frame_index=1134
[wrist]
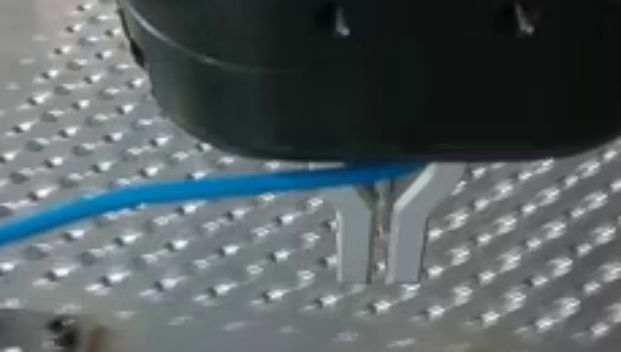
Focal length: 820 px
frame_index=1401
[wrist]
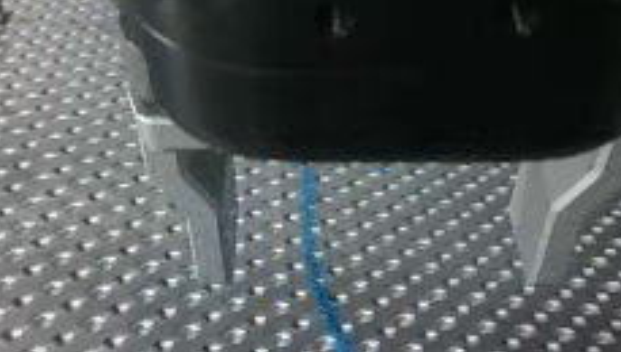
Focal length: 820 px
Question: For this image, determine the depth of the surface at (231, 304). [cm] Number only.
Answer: 37.5

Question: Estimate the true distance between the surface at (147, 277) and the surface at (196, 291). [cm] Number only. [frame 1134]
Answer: 2.0

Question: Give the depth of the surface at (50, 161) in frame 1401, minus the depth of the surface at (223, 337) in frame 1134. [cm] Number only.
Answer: 15.0

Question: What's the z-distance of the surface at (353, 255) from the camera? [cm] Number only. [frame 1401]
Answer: 41.8

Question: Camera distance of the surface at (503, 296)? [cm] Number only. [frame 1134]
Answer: 31.0

